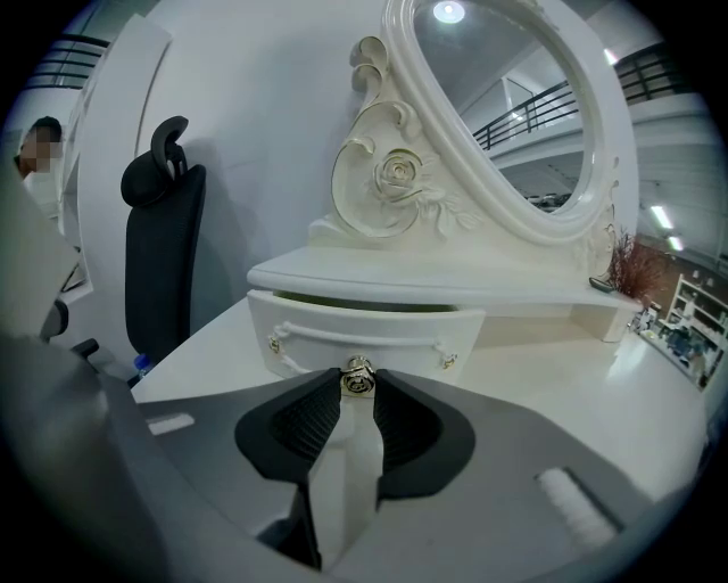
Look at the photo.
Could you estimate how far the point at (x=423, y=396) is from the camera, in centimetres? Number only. 6.8
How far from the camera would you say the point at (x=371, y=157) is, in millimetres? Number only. 183
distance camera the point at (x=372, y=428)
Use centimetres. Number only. 10.3
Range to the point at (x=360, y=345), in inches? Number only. 4.4
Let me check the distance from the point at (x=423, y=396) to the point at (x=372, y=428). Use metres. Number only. 0.066
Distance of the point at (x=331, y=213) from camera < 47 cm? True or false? True.
